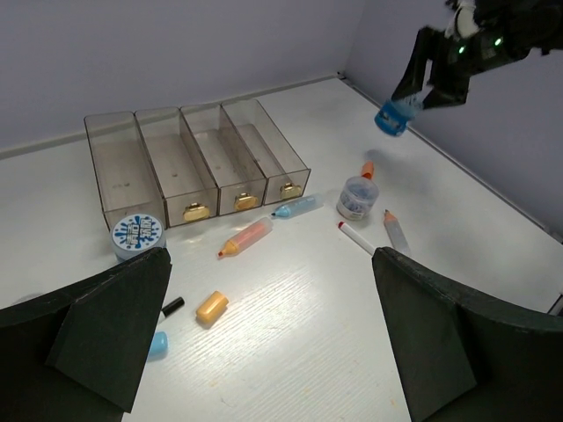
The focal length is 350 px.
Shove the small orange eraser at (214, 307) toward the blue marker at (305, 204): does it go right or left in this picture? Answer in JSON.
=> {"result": "right"}
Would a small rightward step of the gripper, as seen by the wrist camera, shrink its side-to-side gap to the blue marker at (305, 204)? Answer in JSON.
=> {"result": "yes"}
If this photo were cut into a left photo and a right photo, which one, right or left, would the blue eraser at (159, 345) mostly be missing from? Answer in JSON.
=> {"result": "right"}
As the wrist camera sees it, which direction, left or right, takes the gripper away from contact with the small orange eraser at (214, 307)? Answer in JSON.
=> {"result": "right"}
